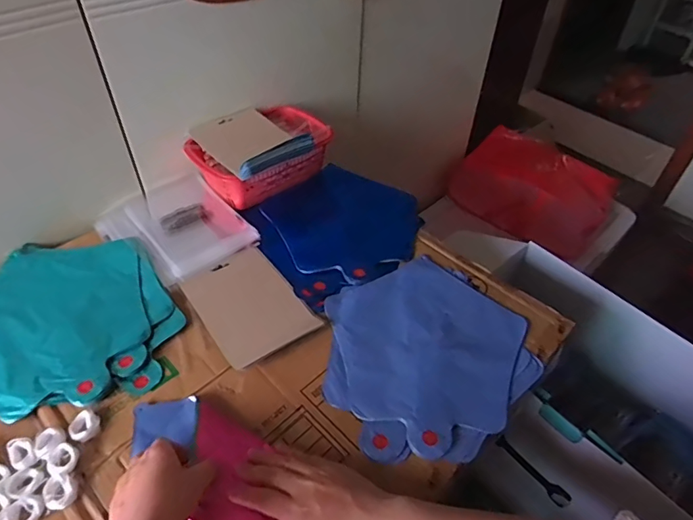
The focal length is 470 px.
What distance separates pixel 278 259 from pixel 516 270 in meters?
0.499

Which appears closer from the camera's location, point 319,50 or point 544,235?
point 319,50

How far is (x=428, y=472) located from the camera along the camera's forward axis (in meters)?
0.470

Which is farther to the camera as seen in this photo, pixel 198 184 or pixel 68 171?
pixel 198 184

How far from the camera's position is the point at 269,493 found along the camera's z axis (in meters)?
0.417

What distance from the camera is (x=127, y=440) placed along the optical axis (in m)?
0.473

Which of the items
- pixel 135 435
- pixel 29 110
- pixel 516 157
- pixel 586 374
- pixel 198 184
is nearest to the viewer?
pixel 135 435

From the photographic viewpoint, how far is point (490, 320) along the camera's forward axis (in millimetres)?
610

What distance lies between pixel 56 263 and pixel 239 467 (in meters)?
0.393

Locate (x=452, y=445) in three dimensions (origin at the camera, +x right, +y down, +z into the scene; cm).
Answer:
(10.8, 19.0, 48.5)

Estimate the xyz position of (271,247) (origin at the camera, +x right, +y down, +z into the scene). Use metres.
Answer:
(-0.109, -0.018, 0.686)

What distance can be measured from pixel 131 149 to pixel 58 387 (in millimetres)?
367

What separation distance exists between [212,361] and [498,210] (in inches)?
46.98

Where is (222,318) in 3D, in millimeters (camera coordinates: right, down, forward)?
(-154, 72, 585)

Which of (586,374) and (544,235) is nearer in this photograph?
(586,374)

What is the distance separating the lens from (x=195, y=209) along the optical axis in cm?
72.4

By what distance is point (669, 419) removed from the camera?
80.8cm

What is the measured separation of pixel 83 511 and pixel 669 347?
2.714ft

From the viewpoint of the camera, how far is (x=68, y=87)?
626 mm

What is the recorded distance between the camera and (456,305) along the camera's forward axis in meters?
0.629

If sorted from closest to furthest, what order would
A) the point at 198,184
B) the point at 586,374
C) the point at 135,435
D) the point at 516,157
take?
the point at 135,435 → the point at 198,184 → the point at 586,374 → the point at 516,157

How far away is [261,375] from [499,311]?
0.316 meters

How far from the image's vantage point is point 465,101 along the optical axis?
133.8 cm
